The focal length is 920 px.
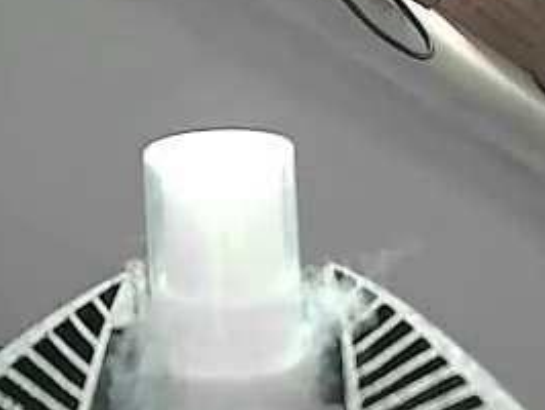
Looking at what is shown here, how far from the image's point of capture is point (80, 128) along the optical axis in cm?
42.8

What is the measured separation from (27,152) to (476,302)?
0.962ft

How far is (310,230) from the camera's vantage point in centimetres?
50.6

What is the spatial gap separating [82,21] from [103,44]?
14mm

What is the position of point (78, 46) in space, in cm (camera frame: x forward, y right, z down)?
(40.3, -8.6, -7.1)

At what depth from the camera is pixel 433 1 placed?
387 mm

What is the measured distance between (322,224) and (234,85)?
0.347 ft

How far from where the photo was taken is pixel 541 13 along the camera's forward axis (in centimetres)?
49.8

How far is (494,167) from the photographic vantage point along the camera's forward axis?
51.2cm

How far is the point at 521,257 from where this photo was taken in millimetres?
561

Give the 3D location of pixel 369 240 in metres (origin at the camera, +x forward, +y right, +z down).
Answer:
(0.521, 0.054, 0.020)

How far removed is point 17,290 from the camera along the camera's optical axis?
47.3cm

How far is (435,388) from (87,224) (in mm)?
371

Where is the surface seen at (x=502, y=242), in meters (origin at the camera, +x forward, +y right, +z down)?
(0.550, 0.134, 0.022)

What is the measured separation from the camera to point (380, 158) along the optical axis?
0.488 meters

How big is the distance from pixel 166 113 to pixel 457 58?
0.455 ft

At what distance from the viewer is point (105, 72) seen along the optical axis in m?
0.414
